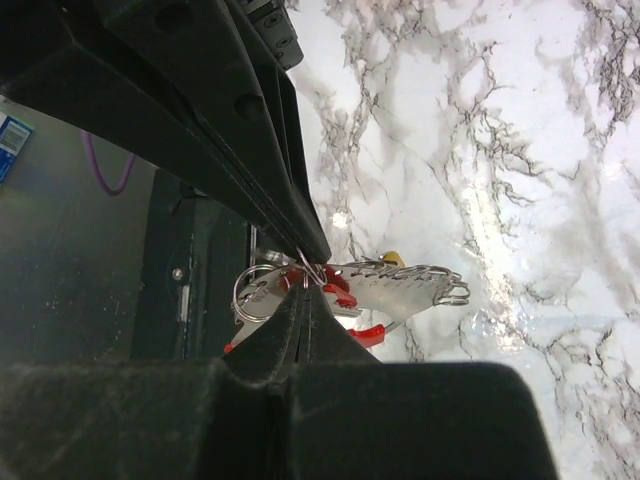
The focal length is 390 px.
Input: which is nearer, the spot at [317, 127] or the spot at [194, 390]
[1] the spot at [194, 390] [2] the spot at [317, 127]
Output: [1] the spot at [194, 390]
Input: Tell me the distance from the viewpoint to the spot at [184, 162].
[1] 4.6 in [2] 9.0 in [3] 2.3 in [4] 17.7 in
Output: [1] 4.6 in
Input: Depth reading at the spot at [342, 137]?
[1] 15.5 in [2] 43.8 in [3] 26.0 in [4] 9.2 in
Output: [1] 15.5 in
